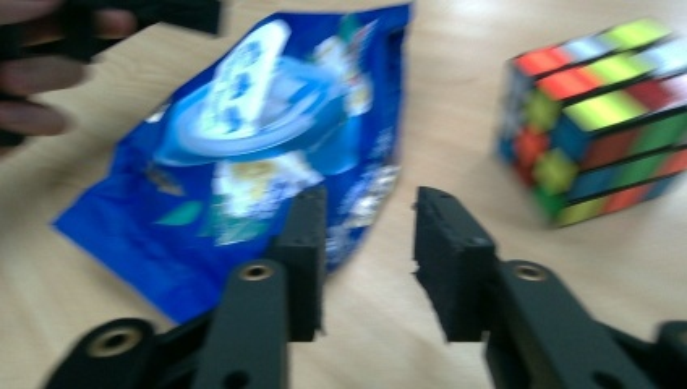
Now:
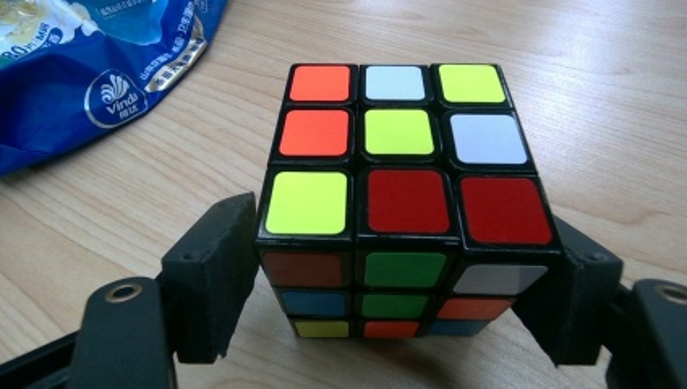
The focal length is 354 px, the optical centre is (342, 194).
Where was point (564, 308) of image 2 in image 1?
on the gripper
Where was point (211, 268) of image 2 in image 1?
on the gripper
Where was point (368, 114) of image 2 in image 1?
moved
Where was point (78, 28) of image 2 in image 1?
[300, 179]
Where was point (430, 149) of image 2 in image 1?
moved
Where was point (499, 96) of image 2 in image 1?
moved
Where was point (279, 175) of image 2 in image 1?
moved
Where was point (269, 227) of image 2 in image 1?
moved
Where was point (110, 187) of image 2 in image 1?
[338, 350]
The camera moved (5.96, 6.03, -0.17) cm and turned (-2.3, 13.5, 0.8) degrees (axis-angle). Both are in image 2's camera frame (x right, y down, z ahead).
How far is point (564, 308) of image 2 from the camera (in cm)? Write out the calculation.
Same point in image 1: it moves with the camera, so can't triangulate
Depth ≈ 6.4 cm
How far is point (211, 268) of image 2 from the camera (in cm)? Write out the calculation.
Same point in image 1: it moves with the camera, so can't triangulate
Depth ≈ 6.4 cm
